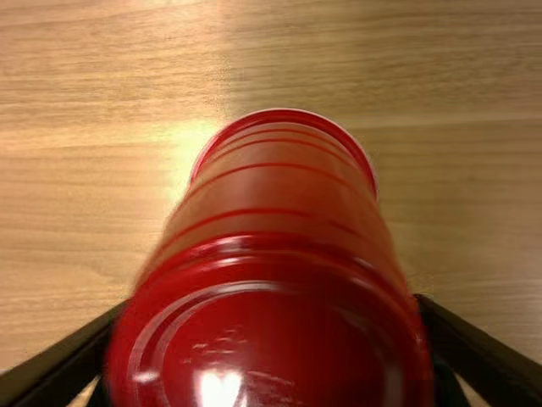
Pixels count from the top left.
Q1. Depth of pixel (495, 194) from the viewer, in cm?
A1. I'd estimate 16.2 cm.

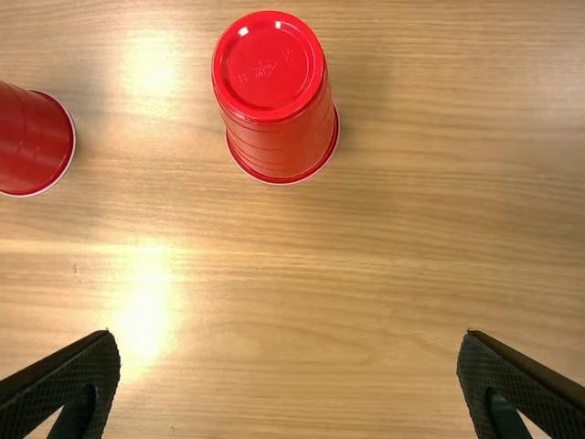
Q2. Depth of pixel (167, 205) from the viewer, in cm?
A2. I'd estimate 30.7 cm.

